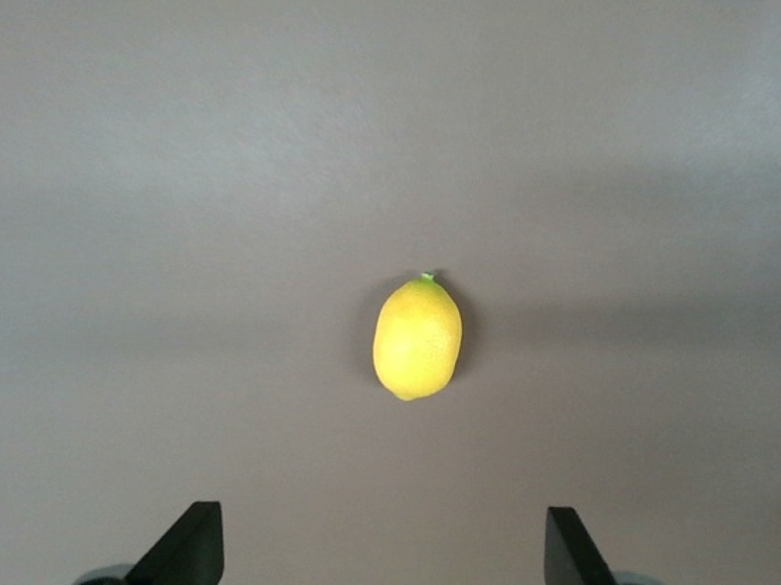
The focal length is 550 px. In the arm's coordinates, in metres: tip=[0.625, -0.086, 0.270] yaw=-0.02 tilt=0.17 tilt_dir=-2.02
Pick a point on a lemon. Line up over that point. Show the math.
Lemon: at (420, 323)
Where the gripper would land: (427, 339)
Offset right in the image ≈ -0.005 m
Offset up in the image ≈ 0.010 m
Image right, in the arm's axes = (cos(yaw), sin(yaw)) = (cos(-0.02), sin(-0.02)) = (1.000, -0.020)
Image up, in the arm's axes = (-sin(yaw), cos(yaw)) = (0.020, 1.000)
Move = offset right * image right + offset up * image up = -0.005 * (1.000, -0.020) + 0.010 * (0.020, 1.000) = (-0.005, 0.010) m
Target = tip + move = (0.625, -0.086) + (-0.005, 0.010) = (0.620, -0.076) m
Distance to move = sqrt((-0.005)^2 + 0.010^2) = 0.011 m
Lined up already (within 0.02 m)? 0.011 < 0.02, so yes
